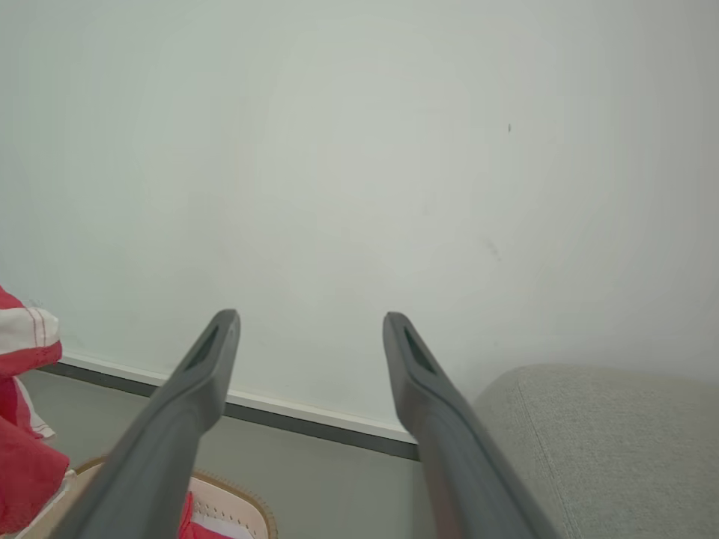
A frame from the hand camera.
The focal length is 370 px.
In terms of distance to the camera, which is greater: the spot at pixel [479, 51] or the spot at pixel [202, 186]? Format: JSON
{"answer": "spot at pixel [202, 186]"}
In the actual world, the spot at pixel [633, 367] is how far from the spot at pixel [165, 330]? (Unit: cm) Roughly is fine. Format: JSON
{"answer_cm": 82}
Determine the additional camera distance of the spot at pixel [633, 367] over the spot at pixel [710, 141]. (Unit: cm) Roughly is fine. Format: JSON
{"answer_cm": 11}
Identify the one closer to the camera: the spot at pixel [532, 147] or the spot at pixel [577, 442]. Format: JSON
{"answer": "spot at pixel [577, 442]"}
